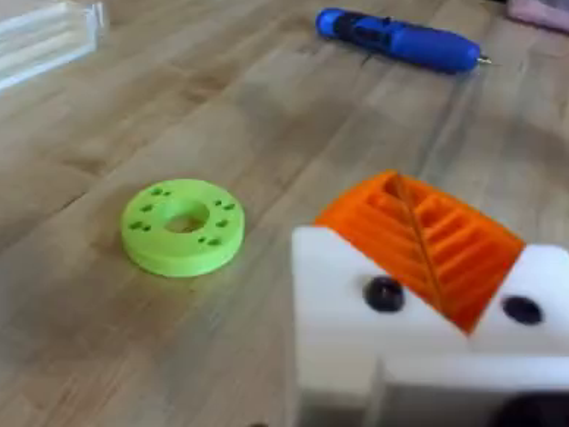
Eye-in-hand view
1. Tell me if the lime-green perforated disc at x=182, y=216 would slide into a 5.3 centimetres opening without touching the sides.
No
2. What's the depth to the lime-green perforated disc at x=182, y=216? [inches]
16.3 inches
